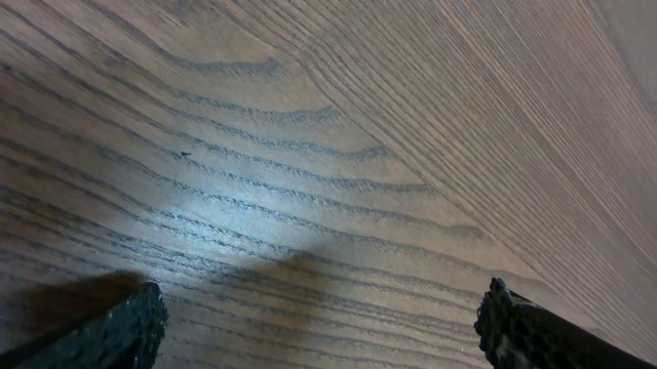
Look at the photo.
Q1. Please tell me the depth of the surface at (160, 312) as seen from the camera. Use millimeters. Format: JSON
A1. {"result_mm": 94}

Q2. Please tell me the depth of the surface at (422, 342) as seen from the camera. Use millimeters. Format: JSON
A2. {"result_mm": 162}

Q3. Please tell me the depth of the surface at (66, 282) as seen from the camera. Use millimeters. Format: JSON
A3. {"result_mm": 92}

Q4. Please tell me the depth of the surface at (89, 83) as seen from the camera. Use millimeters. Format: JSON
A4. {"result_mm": 97}

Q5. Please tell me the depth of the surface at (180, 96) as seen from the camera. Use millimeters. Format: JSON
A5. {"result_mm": 109}

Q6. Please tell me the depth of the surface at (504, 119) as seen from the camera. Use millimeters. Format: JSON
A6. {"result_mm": 207}

